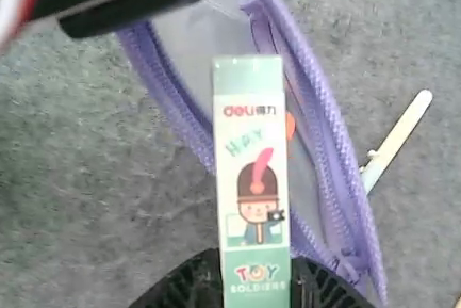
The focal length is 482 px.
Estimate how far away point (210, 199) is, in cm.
31.6
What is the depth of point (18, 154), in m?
0.277
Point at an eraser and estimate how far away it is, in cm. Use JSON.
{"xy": [253, 201], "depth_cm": 12.6}
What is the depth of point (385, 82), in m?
0.373
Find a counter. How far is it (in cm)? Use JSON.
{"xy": [48, 201], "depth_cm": 28.1}
